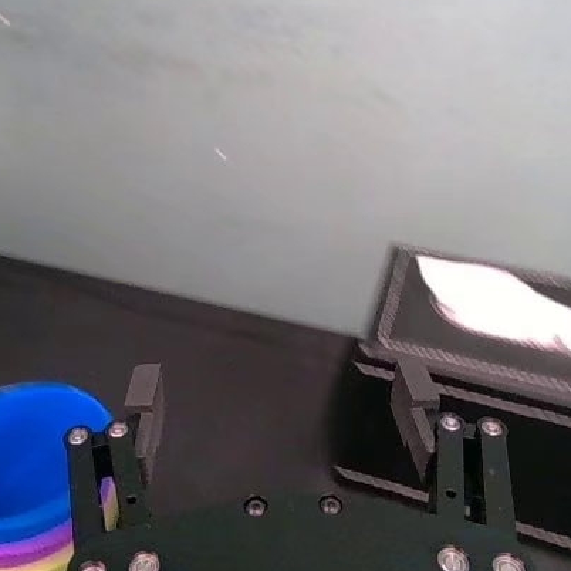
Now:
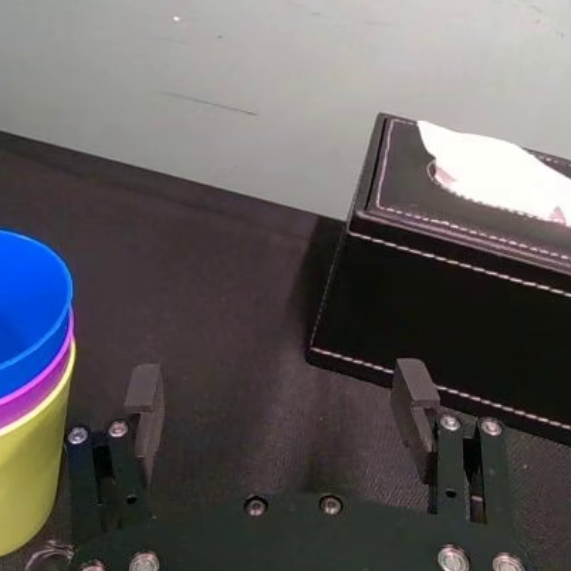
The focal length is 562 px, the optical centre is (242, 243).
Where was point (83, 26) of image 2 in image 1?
[137, 164]
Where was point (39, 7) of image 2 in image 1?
[99, 151]
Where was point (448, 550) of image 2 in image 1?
on the gripper
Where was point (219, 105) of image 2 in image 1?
[261, 226]
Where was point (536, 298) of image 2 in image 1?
[536, 427]
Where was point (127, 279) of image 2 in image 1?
[172, 408]
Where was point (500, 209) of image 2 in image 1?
[500, 339]
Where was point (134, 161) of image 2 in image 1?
[186, 279]
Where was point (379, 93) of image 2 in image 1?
[409, 207]
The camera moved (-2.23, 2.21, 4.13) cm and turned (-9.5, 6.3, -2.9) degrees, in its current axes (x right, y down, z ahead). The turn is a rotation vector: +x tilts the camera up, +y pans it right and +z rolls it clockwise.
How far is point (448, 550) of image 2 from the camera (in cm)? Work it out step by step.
Same point in image 1: it moves with the camera, so can't triangulate
Depth ≈ 11.2 cm
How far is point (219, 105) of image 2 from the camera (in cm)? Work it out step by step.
Same point in image 1: (261, 226)
Lens distortion: small
Corrected for the turn = (261, 226) rotated by (9.5, -6.3, 2.9) degrees = (202, 131)
Disparity in y = 131 − 105 = 26 px
Pixels from centre = 131 − 243 = -112 px
Depth = (focal length × move down − pixels from centre × move ahead) ÷ disparity = (562 × 2.21 − (-112) × 4.13) ÷ 26 = (1242.02 − (-462.56)) ÷ 26 = 1704.58 ÷ 26 = 65.6 cm
